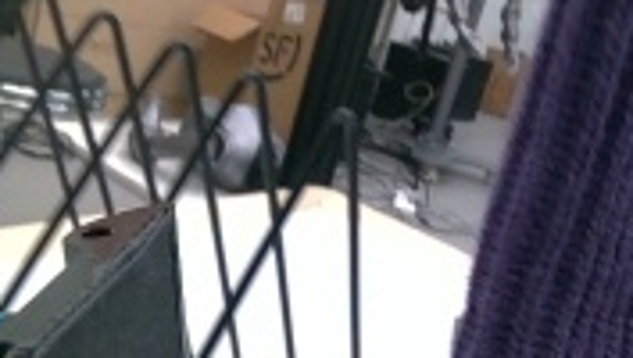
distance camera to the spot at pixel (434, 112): 12.1 ft.
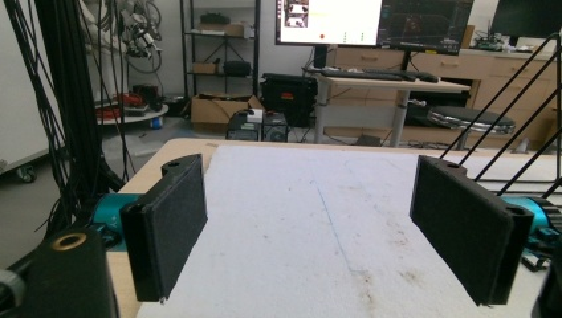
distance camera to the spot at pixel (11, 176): 5.8 ft.
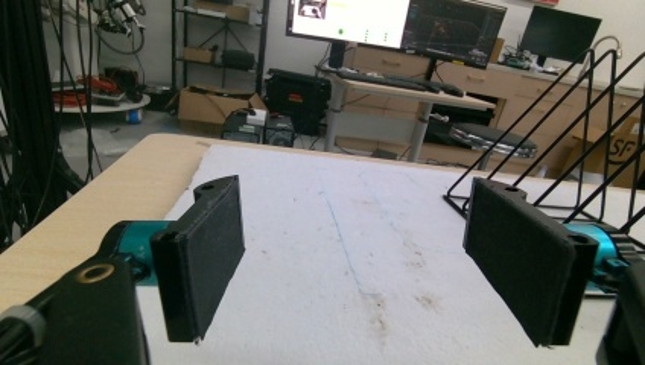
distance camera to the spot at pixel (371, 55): 8.3 ft.
